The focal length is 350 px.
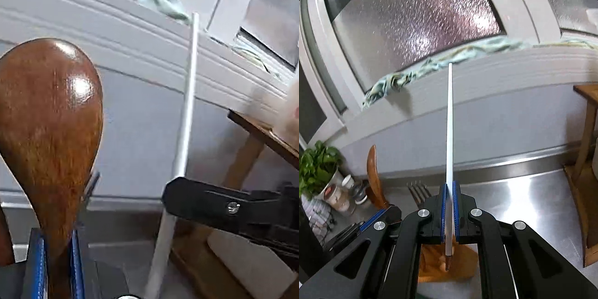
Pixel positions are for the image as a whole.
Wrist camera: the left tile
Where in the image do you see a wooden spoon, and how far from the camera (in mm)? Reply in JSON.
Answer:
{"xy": [44, 128], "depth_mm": 105}

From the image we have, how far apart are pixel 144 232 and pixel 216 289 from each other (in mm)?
116

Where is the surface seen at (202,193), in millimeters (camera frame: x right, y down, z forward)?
(24, 19, 153)

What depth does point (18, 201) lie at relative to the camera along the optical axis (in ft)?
0.979

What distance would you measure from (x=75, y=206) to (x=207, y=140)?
33.3 cm

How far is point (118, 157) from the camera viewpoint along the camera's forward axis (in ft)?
1.168

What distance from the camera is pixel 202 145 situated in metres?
0.426

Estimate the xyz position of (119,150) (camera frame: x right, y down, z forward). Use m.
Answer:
(-0.031, 0.001, 0.351)

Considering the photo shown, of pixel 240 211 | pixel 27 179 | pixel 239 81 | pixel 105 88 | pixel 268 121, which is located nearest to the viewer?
pixel 27 179

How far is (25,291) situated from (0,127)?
0.053m

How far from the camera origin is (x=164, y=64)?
0.326 metres

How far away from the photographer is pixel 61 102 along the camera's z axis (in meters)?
0.108

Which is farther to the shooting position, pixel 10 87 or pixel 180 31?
pixel 180 31

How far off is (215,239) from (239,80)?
0.208 meters

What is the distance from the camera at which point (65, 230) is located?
0.108 meters

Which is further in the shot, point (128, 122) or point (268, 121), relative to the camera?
point (268, 121)

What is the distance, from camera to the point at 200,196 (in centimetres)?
15.4

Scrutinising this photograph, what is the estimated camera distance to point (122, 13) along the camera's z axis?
273 mm
